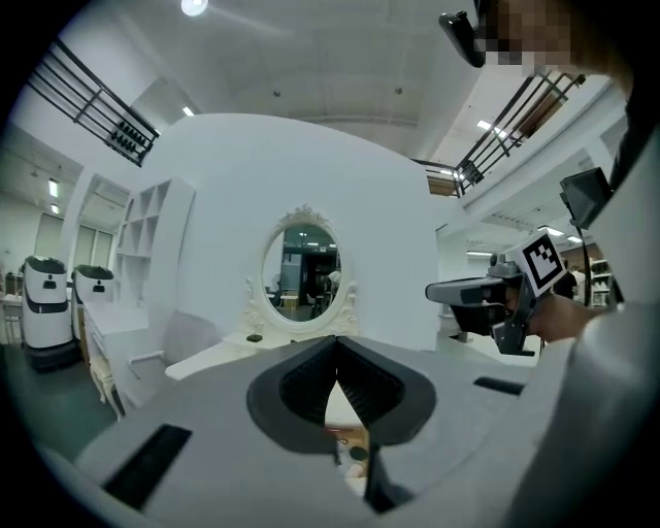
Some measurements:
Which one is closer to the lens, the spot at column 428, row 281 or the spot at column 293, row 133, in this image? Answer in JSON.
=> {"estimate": "spot at column 428, row 281"}
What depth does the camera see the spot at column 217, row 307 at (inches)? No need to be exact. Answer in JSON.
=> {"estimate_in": 33}
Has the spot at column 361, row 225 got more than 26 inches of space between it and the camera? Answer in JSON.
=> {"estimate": true}
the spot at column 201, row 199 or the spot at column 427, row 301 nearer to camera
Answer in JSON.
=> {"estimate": "spot at column 427, row 301"}
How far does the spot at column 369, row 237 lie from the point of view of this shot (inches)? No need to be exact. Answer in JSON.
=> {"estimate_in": 34}
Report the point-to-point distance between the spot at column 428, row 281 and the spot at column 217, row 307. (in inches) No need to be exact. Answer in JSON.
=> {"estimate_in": 52}
